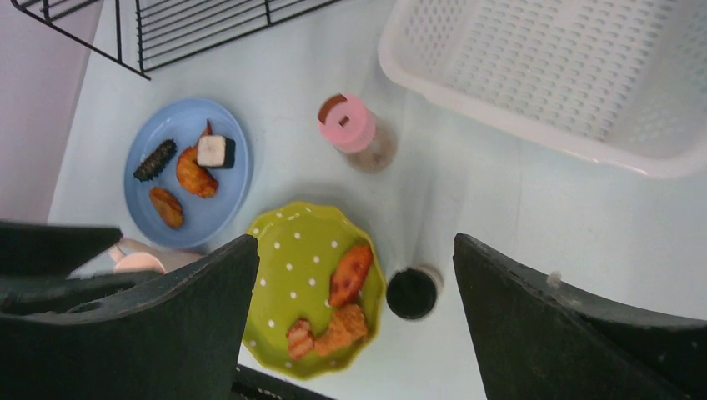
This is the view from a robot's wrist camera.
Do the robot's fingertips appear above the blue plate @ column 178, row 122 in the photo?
No.

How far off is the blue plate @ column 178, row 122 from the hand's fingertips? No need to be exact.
About 44 cm.

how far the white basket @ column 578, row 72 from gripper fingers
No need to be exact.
About 35 cm.

